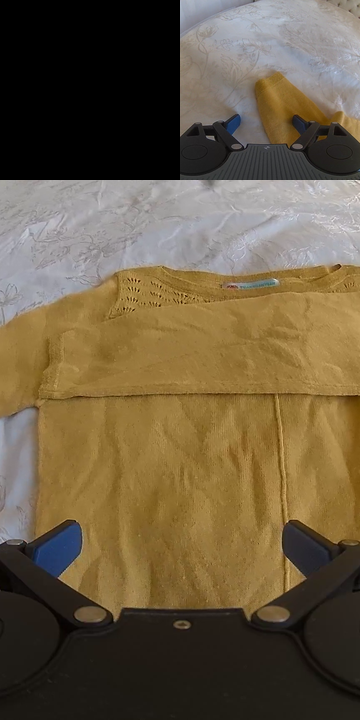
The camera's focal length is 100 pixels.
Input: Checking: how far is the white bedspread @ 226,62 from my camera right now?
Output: Roughly 0.16 m
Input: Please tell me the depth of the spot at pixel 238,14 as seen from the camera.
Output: Roughly 0.25 m
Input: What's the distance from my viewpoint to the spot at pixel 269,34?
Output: Roughly 0.24 m
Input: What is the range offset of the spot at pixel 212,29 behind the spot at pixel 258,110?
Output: Roughly 0.05 m
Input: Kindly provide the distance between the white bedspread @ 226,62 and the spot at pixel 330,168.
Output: Roughly 0.19 m
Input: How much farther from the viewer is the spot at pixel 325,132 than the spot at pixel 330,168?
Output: Roughly 0.05 m
